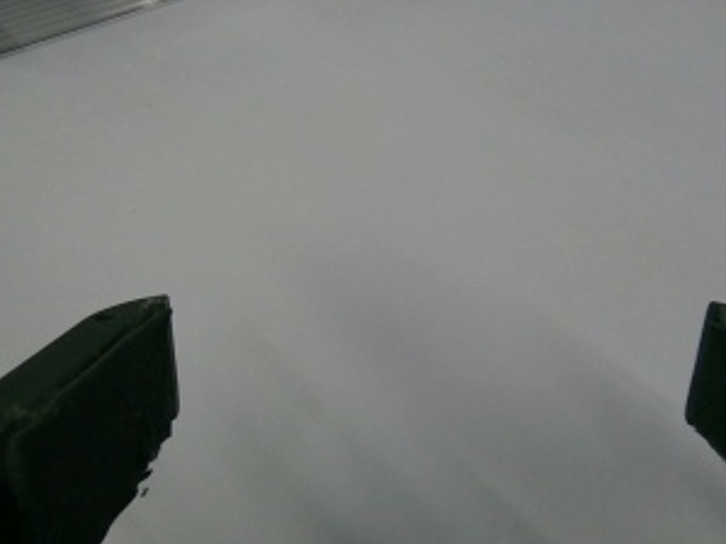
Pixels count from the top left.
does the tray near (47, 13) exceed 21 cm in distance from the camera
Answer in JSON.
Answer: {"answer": true}
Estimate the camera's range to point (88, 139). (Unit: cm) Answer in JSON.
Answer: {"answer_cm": 24.0}
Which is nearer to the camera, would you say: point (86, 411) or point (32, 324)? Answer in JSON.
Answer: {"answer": "point (86, 411)"}
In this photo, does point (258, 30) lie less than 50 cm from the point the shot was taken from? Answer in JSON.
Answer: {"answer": true}
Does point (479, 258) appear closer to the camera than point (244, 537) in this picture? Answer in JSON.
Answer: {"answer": false}
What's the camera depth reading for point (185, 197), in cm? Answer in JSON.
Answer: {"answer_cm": 21.0}
